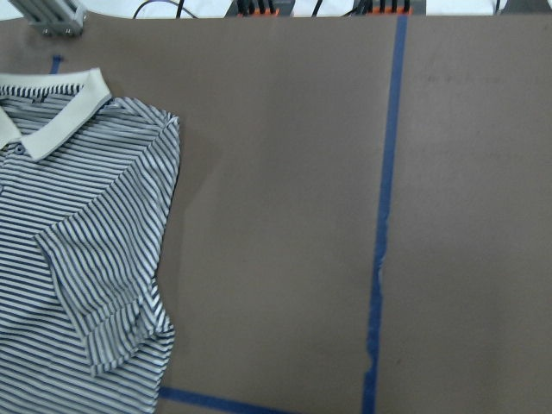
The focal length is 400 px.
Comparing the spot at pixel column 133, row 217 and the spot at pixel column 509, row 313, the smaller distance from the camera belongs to the spot at pixel column 509, row 313.
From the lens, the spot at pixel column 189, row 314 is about 363mm away.
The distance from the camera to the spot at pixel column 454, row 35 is 402mm.
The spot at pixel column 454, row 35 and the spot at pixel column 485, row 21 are 33mm apart.
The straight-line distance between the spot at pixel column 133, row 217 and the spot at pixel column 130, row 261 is 45mm.
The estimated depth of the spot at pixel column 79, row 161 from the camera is 439mm.
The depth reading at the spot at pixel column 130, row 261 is 389mm.
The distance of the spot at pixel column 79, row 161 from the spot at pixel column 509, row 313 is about 441mm.
